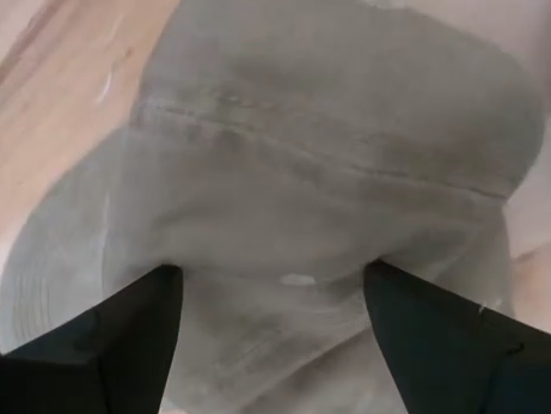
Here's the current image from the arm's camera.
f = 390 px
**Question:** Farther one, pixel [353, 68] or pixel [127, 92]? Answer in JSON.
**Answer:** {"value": "pixel [127, 92]"}

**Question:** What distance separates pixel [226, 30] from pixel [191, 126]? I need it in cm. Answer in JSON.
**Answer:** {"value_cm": 3.1}

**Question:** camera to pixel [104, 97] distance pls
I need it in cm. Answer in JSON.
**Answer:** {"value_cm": 15.1}

